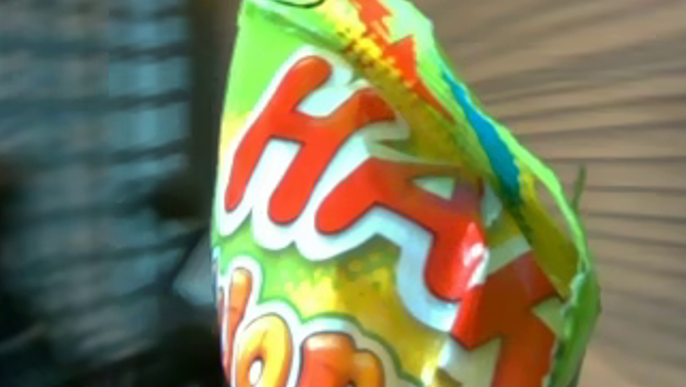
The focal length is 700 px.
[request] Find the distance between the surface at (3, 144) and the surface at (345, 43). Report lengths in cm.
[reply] 39.0
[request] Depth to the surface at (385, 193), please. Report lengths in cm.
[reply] 7.8
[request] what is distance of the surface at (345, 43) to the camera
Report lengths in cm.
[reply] 8.6
